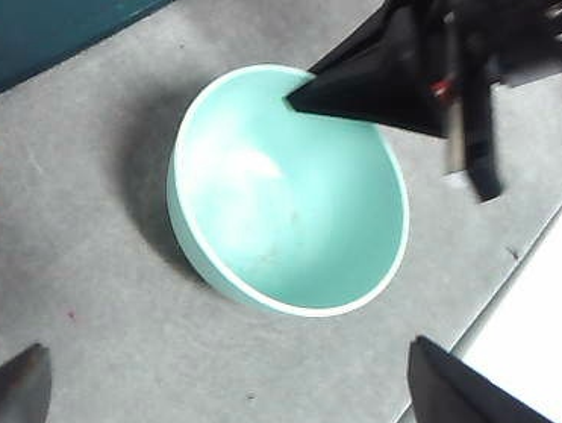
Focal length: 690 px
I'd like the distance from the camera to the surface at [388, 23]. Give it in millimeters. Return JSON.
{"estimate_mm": 318}
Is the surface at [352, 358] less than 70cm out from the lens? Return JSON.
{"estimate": true}
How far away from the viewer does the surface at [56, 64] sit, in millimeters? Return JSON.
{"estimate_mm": 335}
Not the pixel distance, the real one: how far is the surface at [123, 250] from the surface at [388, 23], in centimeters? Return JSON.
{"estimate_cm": 16.2}
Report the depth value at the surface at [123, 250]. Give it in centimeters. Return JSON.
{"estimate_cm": 31.9}
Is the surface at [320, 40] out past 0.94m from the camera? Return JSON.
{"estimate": false}
